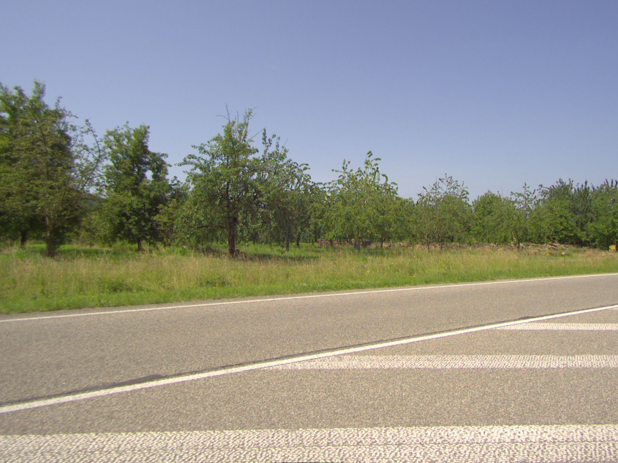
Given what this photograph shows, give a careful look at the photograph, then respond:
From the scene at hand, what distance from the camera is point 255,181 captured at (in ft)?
55.3

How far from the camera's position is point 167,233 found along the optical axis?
913 inches

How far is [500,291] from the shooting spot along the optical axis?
1022 cm

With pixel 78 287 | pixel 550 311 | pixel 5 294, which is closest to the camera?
pixel 550 311

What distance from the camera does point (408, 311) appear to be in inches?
294

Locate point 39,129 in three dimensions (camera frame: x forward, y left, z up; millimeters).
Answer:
(17170, 12142, 4434)

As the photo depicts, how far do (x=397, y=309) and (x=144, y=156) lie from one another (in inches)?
949

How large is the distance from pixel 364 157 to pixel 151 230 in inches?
563

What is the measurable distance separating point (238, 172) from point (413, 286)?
9885 mm

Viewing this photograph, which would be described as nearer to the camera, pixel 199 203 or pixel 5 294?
pixel 5 294

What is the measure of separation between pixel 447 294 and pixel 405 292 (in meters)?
1.05

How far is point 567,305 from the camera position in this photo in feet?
28.0

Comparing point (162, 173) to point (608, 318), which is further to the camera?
point (162, 173)

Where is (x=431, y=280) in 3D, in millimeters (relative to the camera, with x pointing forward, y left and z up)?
(12386, -3993, -1549)

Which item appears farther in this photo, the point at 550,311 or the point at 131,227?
the point at 131,227

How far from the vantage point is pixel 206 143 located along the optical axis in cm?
1713

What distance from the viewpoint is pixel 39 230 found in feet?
63.0

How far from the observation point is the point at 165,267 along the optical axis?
448 inches

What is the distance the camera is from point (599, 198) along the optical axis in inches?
1853

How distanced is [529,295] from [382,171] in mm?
17236

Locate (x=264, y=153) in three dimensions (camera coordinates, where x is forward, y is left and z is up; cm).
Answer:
(1994, 235, 393)

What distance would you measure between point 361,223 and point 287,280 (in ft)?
35.3

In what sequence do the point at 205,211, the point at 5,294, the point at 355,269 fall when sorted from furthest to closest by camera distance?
the point at 205,211
the point at 355,269
the point at 5,294
